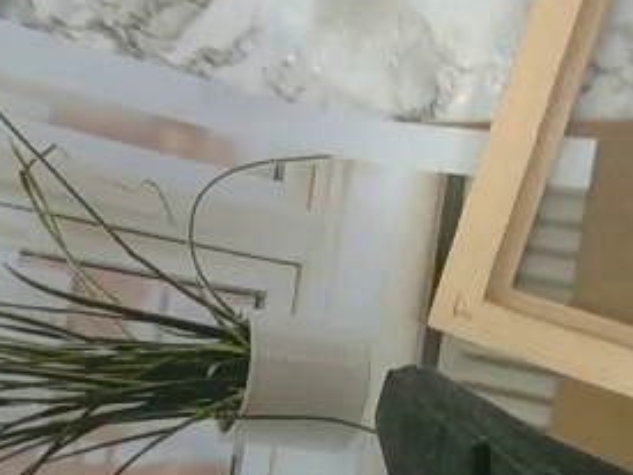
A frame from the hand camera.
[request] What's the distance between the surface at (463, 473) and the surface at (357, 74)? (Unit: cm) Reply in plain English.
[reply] Straight-line distance, the surface at (463, 473) to the surface at (357, 74): 25.0 centimetres.
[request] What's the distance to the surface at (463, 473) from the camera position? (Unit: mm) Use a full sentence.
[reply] Looking through the camera, the surface at (463, 473) is about 116 millimetres away.
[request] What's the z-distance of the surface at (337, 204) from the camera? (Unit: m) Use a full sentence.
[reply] From the viewpoint of this photo, the surface at (337, 204) is 0.334 metres away.
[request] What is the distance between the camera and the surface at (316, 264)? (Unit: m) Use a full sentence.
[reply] The surface at (316, 264) lies at roughly 0.327 metres from the camera.
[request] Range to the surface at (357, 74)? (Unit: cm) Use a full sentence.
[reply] From the viewpoint of this photo, the surface at (357, 74) is 34.9 centimetres away.
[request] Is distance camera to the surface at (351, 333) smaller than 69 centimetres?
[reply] yes
